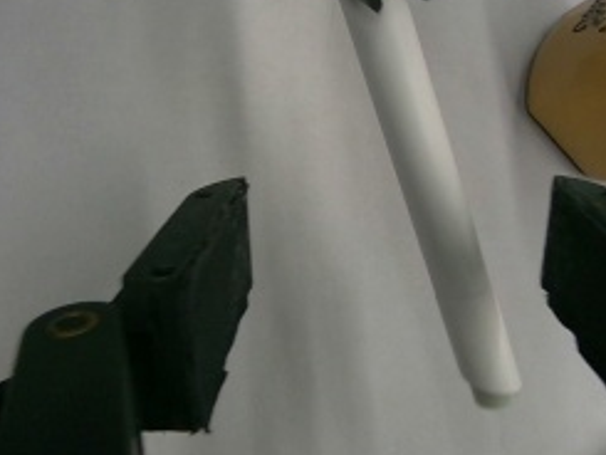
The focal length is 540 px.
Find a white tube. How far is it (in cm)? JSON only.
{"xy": [384, 35], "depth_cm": 10.0}
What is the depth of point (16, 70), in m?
0.130
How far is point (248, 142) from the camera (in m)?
0.156
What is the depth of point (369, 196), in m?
0.173
